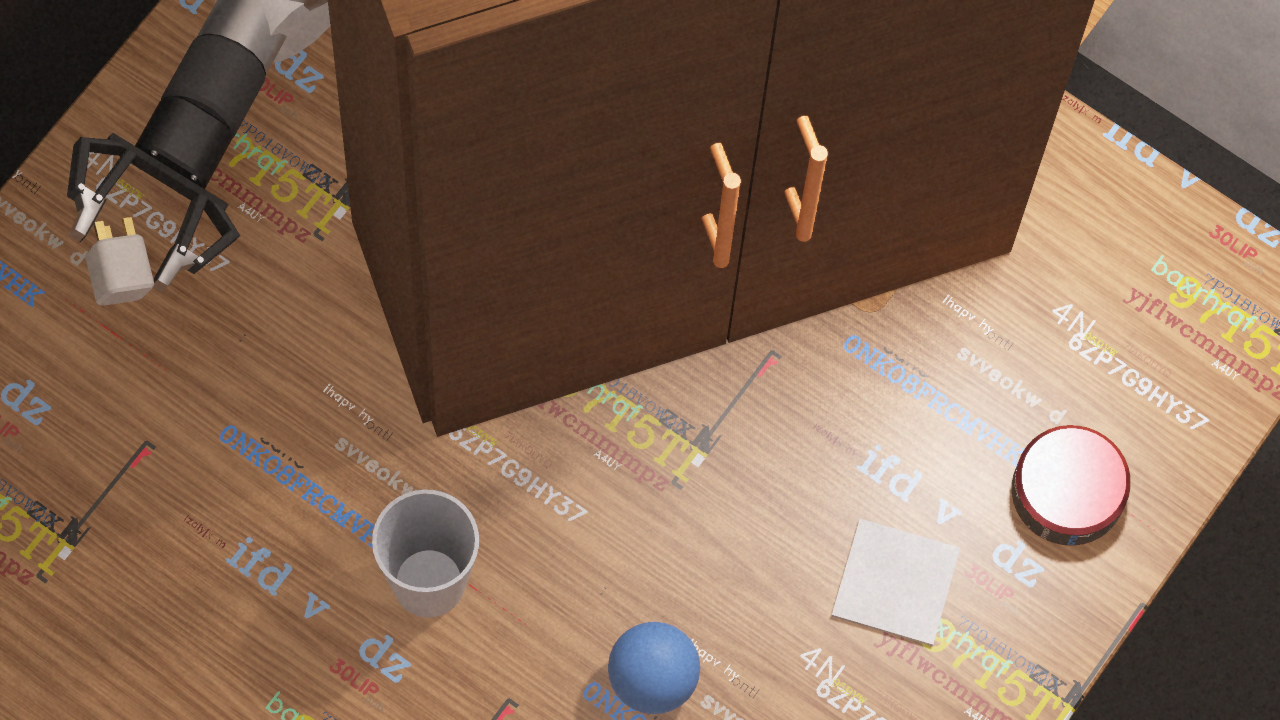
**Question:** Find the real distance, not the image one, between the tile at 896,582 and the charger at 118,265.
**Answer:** About 0.61 m apart.

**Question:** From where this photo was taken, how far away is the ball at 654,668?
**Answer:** Estimated at 2.75 m.

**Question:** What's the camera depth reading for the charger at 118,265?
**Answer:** It's 2.78 m away.

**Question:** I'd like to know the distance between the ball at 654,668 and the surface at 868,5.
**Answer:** About 0.59 m.

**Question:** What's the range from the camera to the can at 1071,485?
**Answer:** The can at 1071,485 sits about 2.84 m away.

